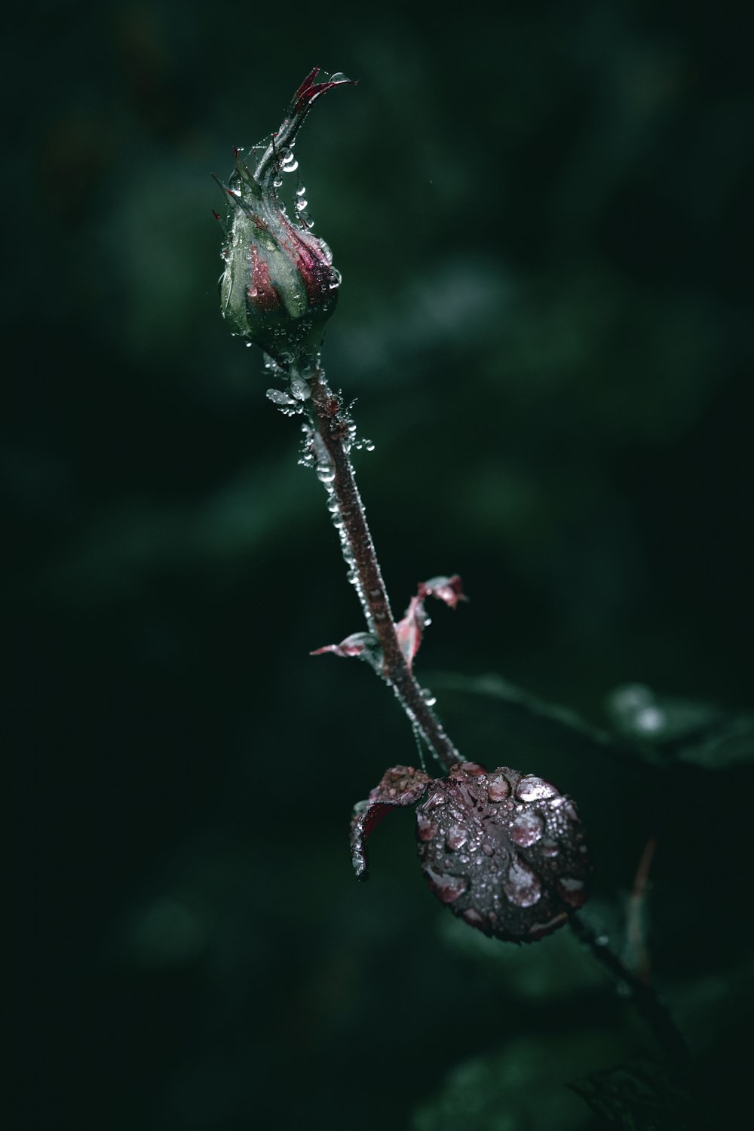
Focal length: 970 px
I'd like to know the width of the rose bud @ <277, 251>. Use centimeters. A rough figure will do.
1cm
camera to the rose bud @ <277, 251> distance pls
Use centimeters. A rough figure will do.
9cm
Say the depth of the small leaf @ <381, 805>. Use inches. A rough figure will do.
4in
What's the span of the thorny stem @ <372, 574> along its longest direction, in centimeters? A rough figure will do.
4cm
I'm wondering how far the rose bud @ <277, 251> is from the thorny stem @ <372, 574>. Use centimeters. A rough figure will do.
3cm
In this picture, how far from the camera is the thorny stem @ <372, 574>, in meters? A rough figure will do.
0.10m
